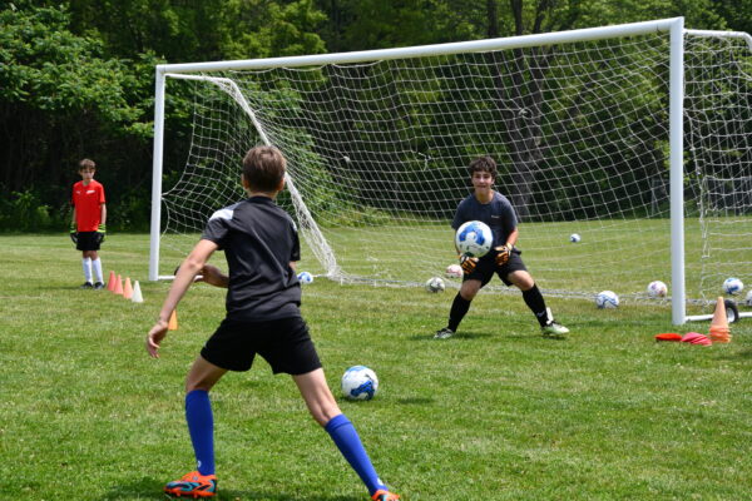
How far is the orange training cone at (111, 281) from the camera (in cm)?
1266.4
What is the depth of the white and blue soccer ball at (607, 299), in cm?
1129.7
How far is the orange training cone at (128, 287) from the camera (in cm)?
1193.8
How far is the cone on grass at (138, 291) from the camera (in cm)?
1143.0
